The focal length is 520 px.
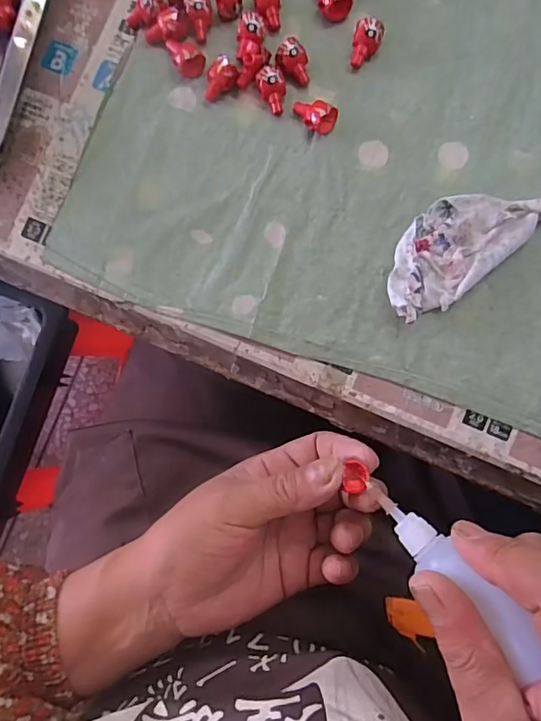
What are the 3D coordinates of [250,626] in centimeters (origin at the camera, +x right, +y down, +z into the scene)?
(-1.2, 15.7, 30.5)

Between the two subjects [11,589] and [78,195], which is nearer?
[11,589]

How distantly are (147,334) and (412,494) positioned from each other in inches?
9.83

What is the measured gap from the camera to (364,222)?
12.02 inches

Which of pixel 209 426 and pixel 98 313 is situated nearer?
pixel 98 313

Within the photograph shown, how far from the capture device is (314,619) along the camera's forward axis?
314 millimetres

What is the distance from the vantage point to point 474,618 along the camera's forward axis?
210 mm

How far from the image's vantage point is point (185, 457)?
1.328ft

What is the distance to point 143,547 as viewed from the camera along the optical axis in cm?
27.1

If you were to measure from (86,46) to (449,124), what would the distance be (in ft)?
0.751

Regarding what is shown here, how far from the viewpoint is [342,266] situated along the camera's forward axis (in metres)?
0.304

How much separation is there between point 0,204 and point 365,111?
0.229 metres

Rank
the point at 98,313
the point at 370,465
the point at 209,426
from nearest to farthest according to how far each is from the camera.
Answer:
the point at 370,465
the point at 98,313
the point at 209,426

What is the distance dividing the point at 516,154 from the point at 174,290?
0.713 ft

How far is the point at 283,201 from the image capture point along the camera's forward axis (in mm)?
307

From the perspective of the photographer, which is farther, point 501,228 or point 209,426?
point 209,426

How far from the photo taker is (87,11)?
324mm

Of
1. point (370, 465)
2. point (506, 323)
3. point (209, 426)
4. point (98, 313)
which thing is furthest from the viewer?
point (209, 426)

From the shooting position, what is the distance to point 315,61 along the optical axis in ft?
1.029

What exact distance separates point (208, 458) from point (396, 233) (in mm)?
218

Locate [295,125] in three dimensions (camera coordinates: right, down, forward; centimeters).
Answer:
(1.5, -14.1, 31.1)

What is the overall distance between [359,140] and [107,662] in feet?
1.061

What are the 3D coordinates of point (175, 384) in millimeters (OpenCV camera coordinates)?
(-78, 20, 428)
